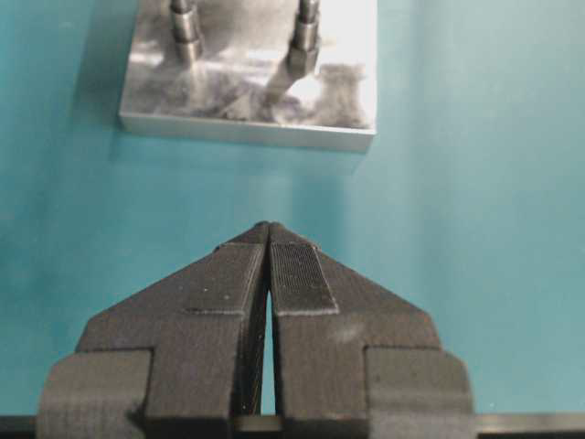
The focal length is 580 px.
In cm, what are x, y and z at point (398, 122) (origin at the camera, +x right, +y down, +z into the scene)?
(7.1, -5.8, 35.7)

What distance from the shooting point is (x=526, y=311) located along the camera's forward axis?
0.32 metres

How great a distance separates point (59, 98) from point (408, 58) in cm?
22.0

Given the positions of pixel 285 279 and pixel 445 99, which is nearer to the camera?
pixel 285 279

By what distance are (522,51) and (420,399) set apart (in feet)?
1.19

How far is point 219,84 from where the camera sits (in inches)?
13.29

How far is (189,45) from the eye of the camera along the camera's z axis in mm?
332

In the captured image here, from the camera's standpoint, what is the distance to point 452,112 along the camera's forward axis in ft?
1.18

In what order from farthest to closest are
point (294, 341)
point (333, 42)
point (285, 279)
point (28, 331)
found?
1. point (333, 42)
2. point (28, 331)
3. point (285, 279)
4. point (294, 341)

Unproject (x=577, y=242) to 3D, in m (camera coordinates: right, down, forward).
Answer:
(0.170, 0.015, 0.333)

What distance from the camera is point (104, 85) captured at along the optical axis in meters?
0.36

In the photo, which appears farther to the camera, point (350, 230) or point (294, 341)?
point (350, 230)

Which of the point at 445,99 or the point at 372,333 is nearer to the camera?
the point at 372,333

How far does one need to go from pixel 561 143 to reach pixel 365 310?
318mm

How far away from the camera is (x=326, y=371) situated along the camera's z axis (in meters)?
0.08

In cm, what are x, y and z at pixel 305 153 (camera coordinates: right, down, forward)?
(1.4, -3.7, 34.7)

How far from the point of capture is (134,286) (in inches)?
12.42

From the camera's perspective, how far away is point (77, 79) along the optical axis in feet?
1.19

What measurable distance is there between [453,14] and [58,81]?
0.26 metres

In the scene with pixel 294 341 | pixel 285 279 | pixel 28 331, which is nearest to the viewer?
pixel 294 341

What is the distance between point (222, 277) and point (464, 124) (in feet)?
0.94

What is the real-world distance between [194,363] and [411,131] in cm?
30.0

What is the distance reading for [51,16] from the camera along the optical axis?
37.9 cm
